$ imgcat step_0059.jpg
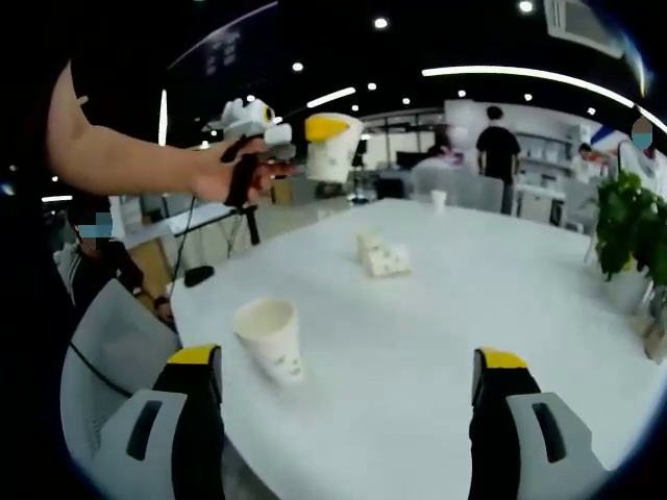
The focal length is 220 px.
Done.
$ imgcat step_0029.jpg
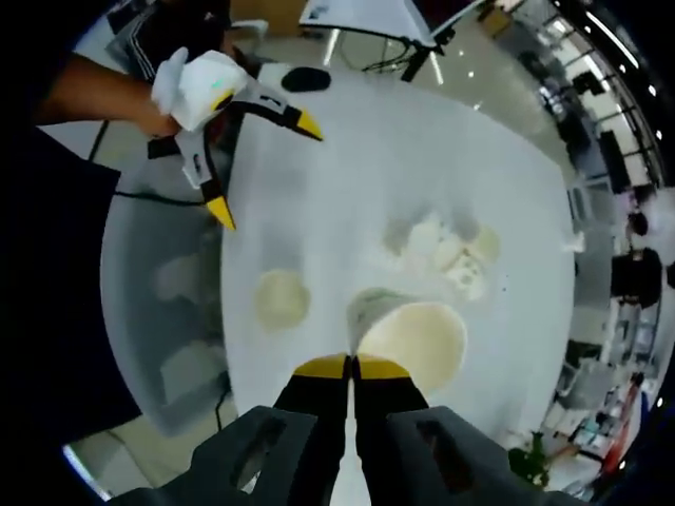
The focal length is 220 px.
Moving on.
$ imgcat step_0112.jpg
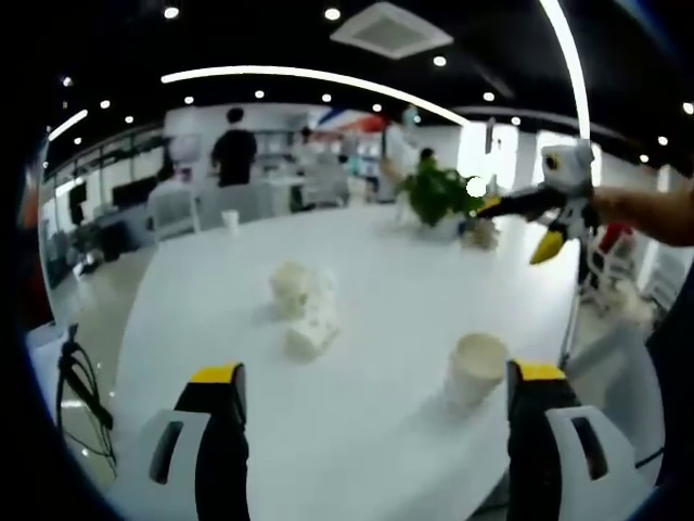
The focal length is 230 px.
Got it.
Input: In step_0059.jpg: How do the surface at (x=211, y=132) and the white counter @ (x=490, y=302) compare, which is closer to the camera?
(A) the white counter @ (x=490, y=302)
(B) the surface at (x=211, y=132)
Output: A
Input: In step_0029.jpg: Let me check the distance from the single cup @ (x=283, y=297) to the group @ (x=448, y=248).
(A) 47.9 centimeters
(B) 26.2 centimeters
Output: B
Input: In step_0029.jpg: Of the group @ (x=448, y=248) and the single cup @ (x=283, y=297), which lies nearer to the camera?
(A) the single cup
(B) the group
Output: A
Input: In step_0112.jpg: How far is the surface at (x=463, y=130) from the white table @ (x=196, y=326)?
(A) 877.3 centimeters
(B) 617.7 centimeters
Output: B
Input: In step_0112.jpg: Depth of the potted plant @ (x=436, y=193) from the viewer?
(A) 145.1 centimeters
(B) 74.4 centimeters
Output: B
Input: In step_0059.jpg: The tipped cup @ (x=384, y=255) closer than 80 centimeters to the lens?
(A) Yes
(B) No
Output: A
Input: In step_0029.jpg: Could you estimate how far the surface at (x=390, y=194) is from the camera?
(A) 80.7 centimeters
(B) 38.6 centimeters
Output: B
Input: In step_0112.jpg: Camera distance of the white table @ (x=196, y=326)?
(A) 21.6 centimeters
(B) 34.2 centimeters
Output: B
